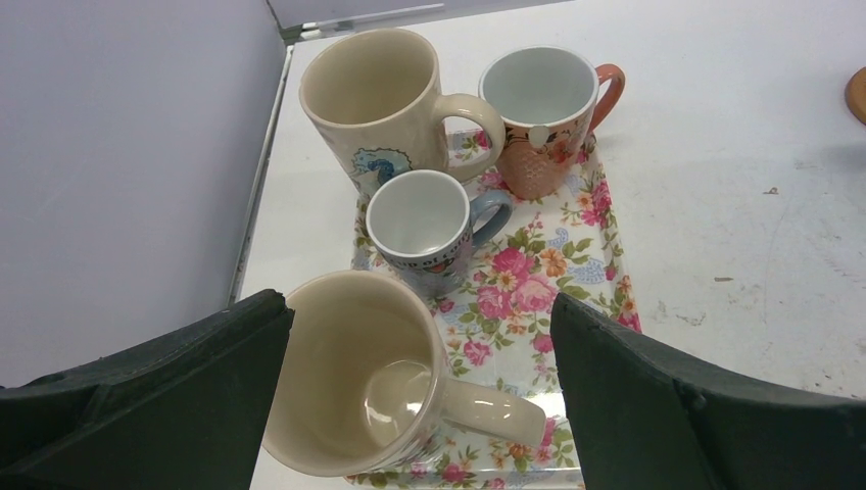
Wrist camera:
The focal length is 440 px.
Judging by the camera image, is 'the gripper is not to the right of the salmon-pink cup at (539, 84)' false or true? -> true
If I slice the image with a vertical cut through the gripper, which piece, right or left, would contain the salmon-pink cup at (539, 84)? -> right
